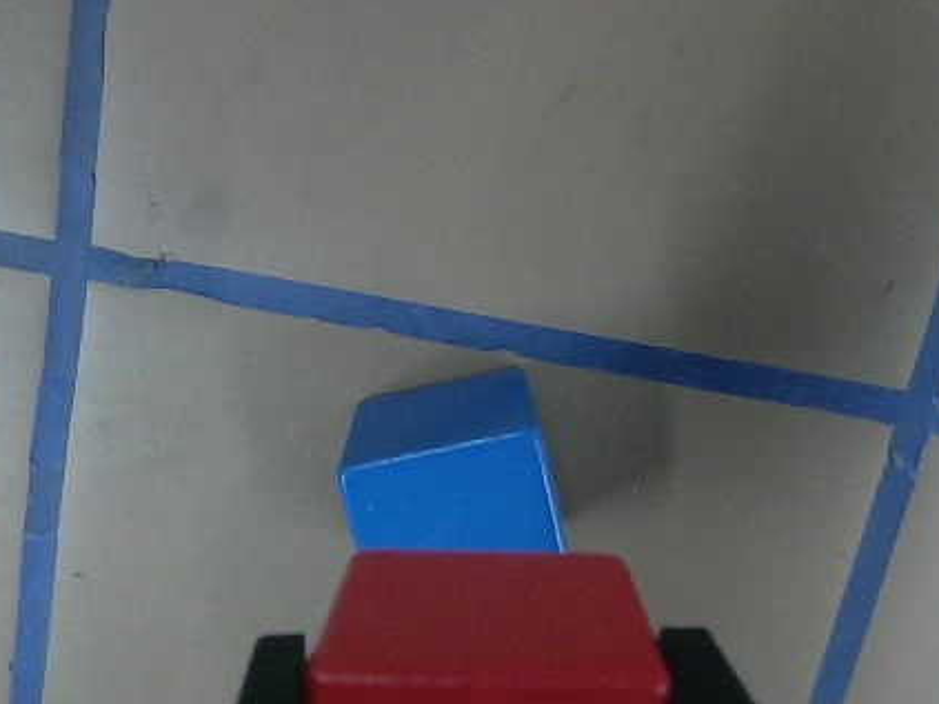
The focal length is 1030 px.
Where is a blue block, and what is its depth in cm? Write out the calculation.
Pixel: (447, 471)
Edges: (345, 499), (547, 456)
Span in the image = sqrt((547 - 345)^2 + (499 - 456)^2) = 207 px
Actual span: about 4.8 cm
Depth = focal length * actual span / span in the image = 1030 * 4.8 / 207 = 23.9 cm
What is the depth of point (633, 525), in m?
0.295
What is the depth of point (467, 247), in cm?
27.8
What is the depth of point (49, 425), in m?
0.295
